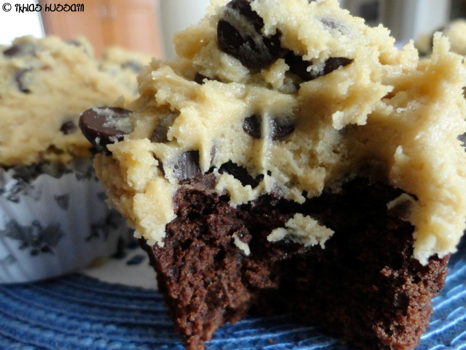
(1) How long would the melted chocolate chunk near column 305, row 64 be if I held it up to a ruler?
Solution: 0.4 in
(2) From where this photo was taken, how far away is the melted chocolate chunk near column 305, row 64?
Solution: 3.6 in
